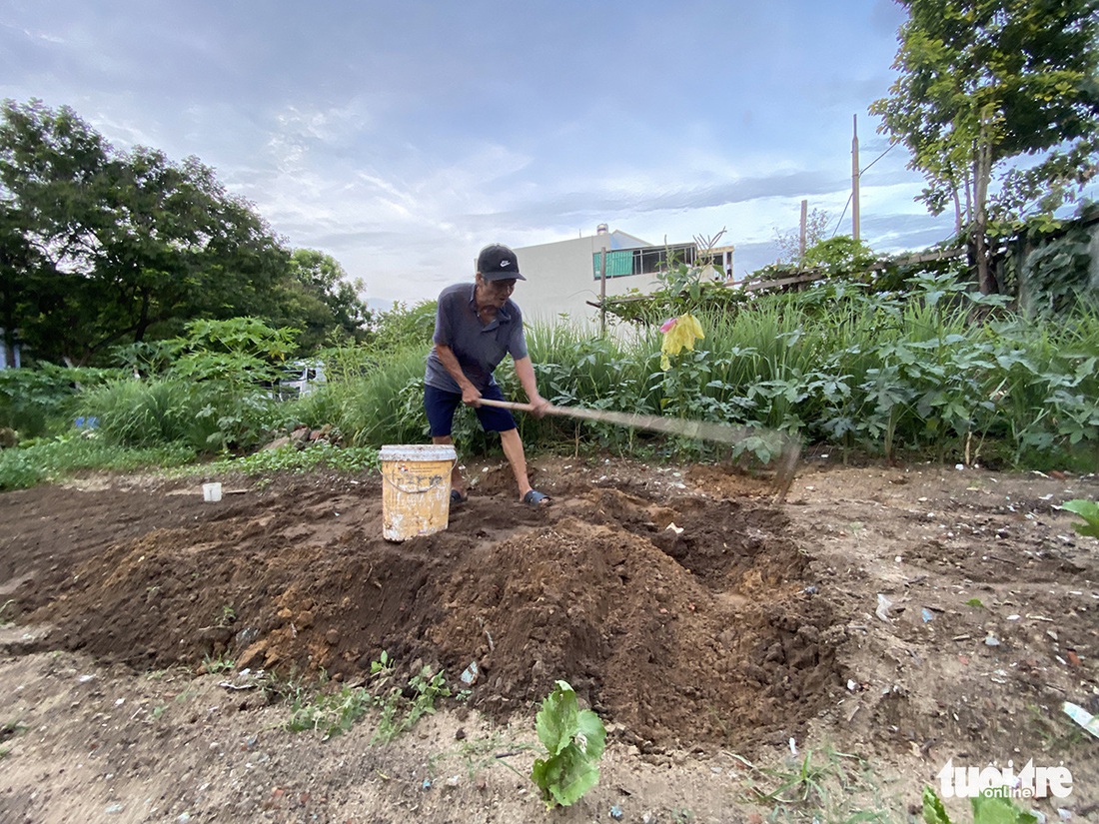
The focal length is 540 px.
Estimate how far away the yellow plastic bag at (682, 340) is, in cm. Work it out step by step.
Edges: (660, 365), (704, 332)
True span ≈ 33.3 cm
Apparent span = √((704 - 660)² + (365 - 332)²) = 55 px
Depth = focal length × true span / apparent span = 540 × 33.3 / 55 = 326.9 cm
